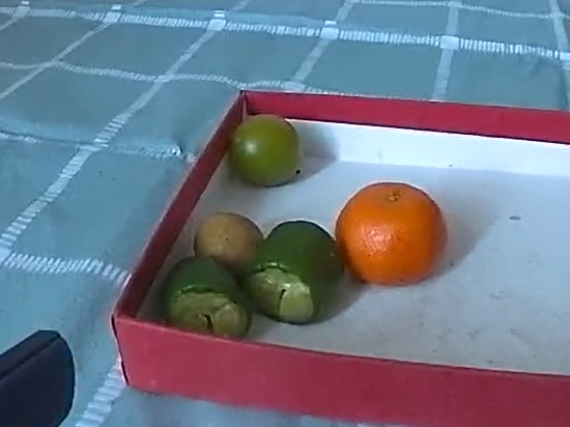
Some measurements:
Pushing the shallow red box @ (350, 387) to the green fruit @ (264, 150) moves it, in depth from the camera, farther
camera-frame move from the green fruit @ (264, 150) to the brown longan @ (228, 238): 0.9cm to the left, 3.4cm down and 6.6cm back
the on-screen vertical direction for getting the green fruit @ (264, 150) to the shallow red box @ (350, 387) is down
